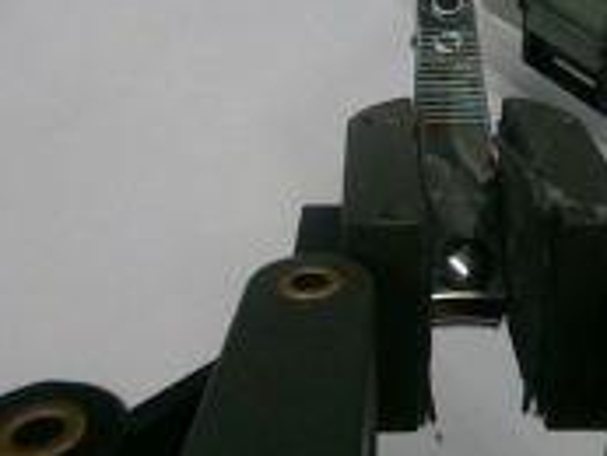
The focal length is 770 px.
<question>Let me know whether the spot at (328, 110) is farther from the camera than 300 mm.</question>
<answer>no</answer>
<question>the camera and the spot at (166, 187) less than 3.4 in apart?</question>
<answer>no</answer>
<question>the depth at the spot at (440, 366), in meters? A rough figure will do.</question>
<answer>0.16 m</answer>
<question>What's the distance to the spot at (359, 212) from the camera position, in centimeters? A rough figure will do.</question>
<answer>8 cm</answer>
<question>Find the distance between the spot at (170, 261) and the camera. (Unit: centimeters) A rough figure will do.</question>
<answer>18 cm</answer>
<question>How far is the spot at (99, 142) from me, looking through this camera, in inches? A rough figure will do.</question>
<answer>8 in</answer>
